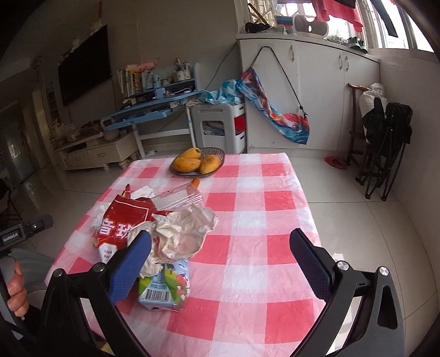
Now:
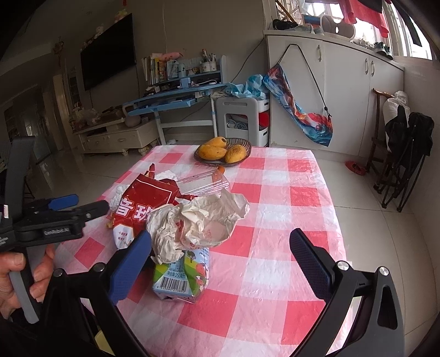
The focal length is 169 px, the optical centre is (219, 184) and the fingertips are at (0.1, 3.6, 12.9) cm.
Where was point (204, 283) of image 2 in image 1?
[185, 292]
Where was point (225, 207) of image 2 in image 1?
[197, 220]
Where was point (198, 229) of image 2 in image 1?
[173, 243]
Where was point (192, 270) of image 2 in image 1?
[173, 281]
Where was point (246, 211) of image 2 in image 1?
[215, 223]
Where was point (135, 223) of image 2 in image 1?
[118, 241]
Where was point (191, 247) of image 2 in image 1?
[168, 261]
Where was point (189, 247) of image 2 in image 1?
[167, 260]
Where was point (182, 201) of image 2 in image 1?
[158, 217]
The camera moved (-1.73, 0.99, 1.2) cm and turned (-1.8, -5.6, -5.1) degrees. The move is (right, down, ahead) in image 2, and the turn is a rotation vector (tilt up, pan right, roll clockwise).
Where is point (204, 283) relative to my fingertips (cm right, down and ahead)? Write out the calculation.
Same point in image 1: (185, 292)
Lens distortion: too large to triangulate
Estimated depth: about 15.6 cm
Right of the camera: about -1.6 cm
Down from the camera: about 10.5 cm
From the fingertips = (right, down, depth) - fingertips = (-1.6, 10.5, 15.6) - (0.1, 3.6, 12.9) = (-1.7, 6.9, 2.7) cm
Between the fingers? no
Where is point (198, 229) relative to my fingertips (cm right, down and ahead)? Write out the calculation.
Same point in image 1: (173, 243)
Lens distortion: too large to triangulate
Estimated depth: about 16.3 cm
Right of the camera: about -2.1 cm
Down from the camera: about 4.5 cm
From the fingertips = (right, down, depth) - fingertips = (-2.1, 4.5, 16.3) - (0.1, 3.6, 12.9) = (-2.2, 0.9, 3.4) cm
Between the fingers? no
